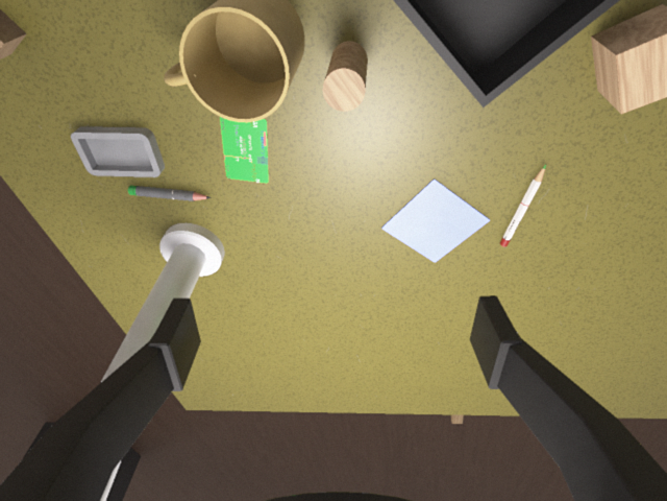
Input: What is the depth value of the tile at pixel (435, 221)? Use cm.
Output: 53.5 cm
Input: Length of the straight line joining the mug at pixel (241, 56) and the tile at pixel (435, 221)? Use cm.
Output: 30.2 cm
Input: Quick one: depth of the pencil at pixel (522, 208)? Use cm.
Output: 50.0 cm
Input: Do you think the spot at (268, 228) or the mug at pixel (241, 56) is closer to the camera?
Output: the mug at pixel (241, 56)
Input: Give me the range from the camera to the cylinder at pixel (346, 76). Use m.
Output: 0.347 m
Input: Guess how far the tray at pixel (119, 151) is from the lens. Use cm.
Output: 50.7 cm
